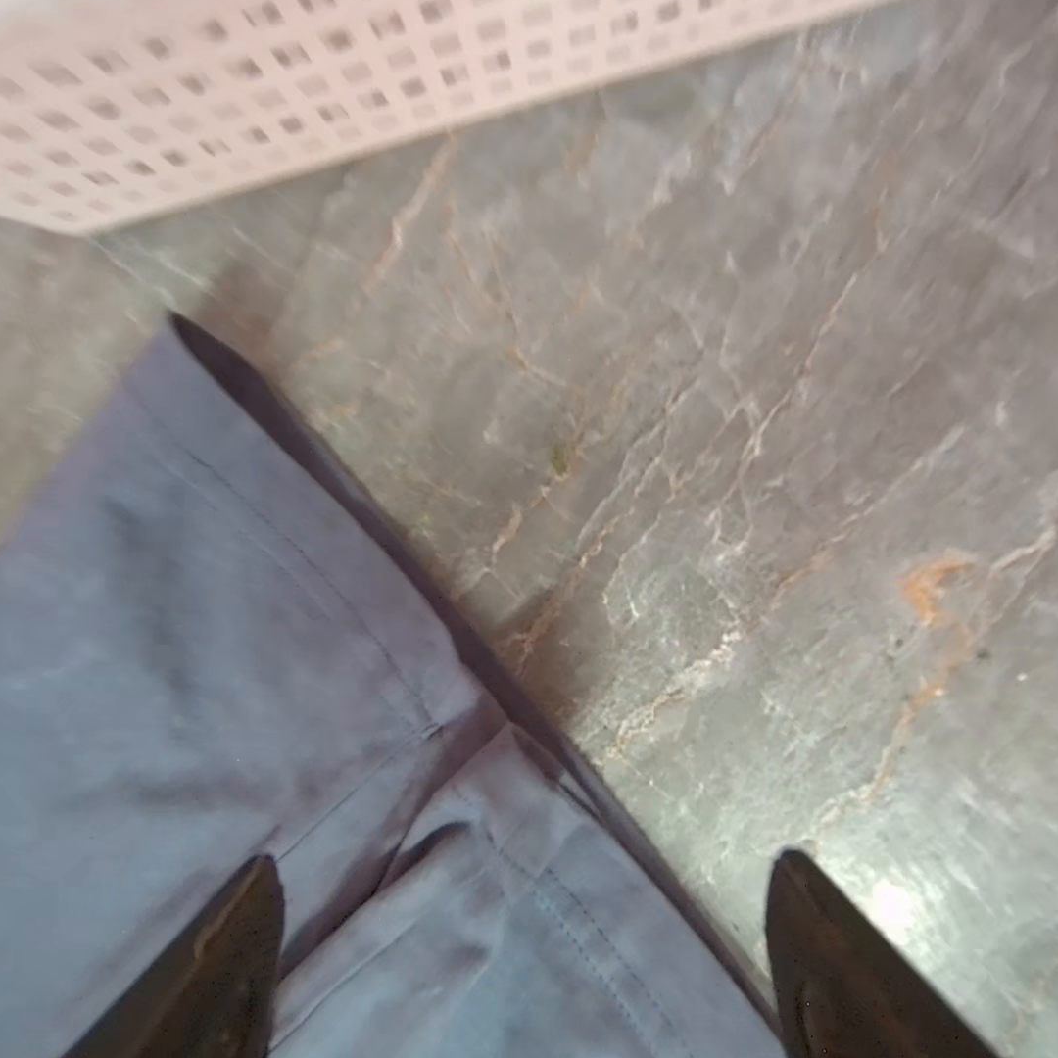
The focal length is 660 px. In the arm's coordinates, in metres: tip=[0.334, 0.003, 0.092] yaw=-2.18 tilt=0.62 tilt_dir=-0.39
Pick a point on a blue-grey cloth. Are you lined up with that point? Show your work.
Blue-grey cloth: at (185, 691)
Going straight down, the gripper lands at: (556, 768)
Gap right in the picture: about -0.104 m
Gap up in the picture: about 0.018 m
Picture right, in the arm's axes = (cos(yaw), sin(yaw)) = (cos(-2.18), sin(-2.18)) = (-0.572, -0.820)
Picture up, in the arm's axes = (-sin(yaw), cos(yaw)) = (0.820, -0.572)
Move = gap right * picture right + gap up * picture up = -0.104 * (-0.572, -0.820) + 0.018 * (0.820, -0.572) = (0.074, 0.075) m
New position = tip + move = (0.334, 0.003) + (0.074, 0.075) = (0.408, 0.078) m
Distance to move = sqrt(0.074^2 + 0.075^2) = 0.105 m
Lined up (within 0.02 m)? 0.105 >= 0.02, so no
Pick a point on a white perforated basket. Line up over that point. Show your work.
White perforated basket: at (171, 78)
Going straight down, the gripper lands at: (556, 768)
Gap right in the picture: about -0.071 m
Gap up in the picture: about 0.138 m
Picture right, in the arm's axes = (cos(yaw), sin(yaw)) = (cos(-2.18), sin(-2.18)) = (-0.572, -0.820)
Picture up, in the arm's axes = (-sin(yaw), cos(yaw)) = (0.820, -0.572)
Move = gap right * picture right + gap up * picture up = -0.071 * (-0.572, -0.820) + 0.138 * (0.820, -0.572) = (0.154, -0.021) m
New position = tip + move = (0.334, 0.003) + (0.154, -0.021) = (0.488, -0.018) m
Distance to move = sqrt(0.154^2 + (-0.021)^2) = 0.155 m
Lined up before moving (within 0.02 m)? 0.155 >= 0.02, so no
